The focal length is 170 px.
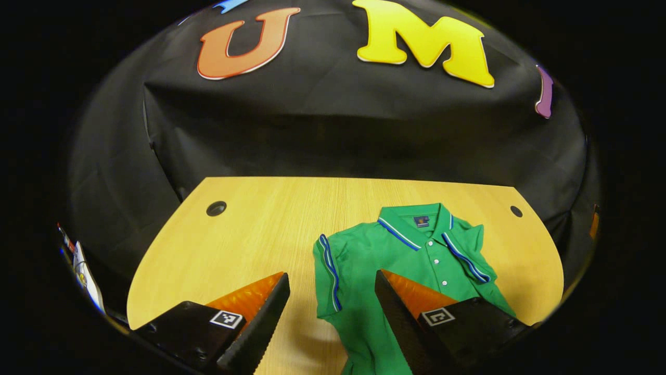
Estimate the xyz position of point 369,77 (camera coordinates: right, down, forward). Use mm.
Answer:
(69, -235, 234)

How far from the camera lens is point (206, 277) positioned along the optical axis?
0.19m

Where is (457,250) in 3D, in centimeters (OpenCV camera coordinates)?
(21.3, 11.6, 20.8)

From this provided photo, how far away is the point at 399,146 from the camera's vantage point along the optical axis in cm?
33.1

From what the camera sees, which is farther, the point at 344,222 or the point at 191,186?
the point at 191,186

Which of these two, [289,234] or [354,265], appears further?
[289,234]

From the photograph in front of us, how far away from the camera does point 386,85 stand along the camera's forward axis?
24.0 cm

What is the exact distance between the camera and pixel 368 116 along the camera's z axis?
0.29m

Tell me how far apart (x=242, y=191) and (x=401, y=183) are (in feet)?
1.24

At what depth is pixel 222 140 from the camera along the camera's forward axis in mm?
348

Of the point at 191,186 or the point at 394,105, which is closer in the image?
the point at 394,105

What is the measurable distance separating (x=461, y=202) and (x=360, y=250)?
276 millimetres

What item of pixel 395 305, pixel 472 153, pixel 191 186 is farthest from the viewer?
pixel 191 186

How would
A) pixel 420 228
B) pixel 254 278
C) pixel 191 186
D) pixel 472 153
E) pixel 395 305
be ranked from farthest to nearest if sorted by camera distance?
1. pixel 191 186
2. pixel 472 153
3. pixel 420 228
4. pixel 254 278
5. pixel 395 305

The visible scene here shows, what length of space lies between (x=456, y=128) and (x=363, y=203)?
288 mm

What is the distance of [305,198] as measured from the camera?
1.117 feet

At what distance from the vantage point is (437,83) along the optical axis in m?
0.21

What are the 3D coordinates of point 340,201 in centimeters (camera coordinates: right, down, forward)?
(1.7, 2.6, 33.1)

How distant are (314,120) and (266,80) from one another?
0.14 metres

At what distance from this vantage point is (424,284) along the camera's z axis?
0.19 meters

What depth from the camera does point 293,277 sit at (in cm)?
21.1

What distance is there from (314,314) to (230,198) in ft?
1.05

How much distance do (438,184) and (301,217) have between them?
1.108ft
